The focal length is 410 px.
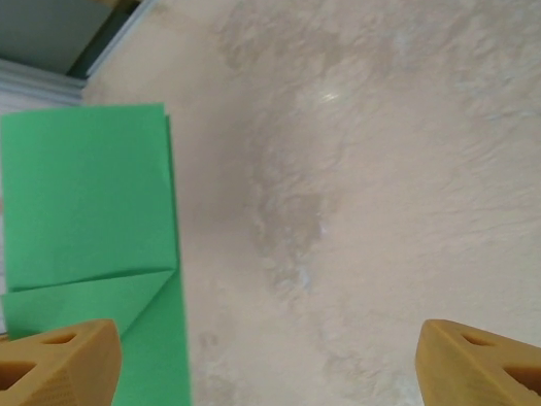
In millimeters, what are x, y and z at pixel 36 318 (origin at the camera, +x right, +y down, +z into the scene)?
(-129, 64, 223)

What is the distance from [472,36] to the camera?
23.6 cm

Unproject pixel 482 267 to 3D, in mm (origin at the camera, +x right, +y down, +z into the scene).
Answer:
(117, 35, 225)

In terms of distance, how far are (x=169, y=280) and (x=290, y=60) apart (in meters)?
0.22

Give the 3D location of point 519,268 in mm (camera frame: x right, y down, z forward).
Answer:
(129, 34, 212)

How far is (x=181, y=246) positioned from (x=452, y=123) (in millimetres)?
319

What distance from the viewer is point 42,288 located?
0.22 m

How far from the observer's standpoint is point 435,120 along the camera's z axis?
0.820ft

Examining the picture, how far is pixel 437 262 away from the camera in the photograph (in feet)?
0.80

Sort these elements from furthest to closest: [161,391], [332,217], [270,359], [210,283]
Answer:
[210,283], [270,359], [332,217], [161,391]

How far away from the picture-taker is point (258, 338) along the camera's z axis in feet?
1.17

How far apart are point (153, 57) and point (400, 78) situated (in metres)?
0.40

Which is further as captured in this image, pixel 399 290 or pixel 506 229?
pixel 399 290

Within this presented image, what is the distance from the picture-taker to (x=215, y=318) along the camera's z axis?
404mm

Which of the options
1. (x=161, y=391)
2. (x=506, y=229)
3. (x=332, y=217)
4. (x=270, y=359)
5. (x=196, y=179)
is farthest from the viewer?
(x=196, y=179)

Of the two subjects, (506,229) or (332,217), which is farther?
(332,217)

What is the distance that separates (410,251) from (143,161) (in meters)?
0.17

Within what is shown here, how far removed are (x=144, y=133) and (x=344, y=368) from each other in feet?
0.68

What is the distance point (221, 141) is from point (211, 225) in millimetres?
87

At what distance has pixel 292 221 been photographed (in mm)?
335

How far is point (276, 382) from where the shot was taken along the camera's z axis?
337mm

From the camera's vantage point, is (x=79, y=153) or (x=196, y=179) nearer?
(x=79, y=153)

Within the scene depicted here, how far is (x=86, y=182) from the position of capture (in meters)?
0.23
